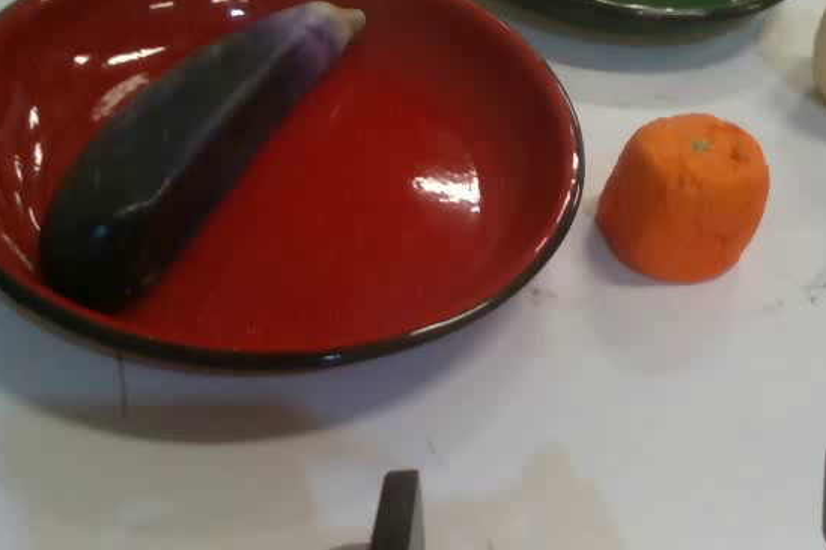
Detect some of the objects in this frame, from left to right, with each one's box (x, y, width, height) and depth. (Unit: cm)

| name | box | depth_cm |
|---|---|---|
| purple eggplant | [39, 2, 325, 309] | 31.0 |
| orange fruit | [597, 114, 173, 169] | 34.7 |

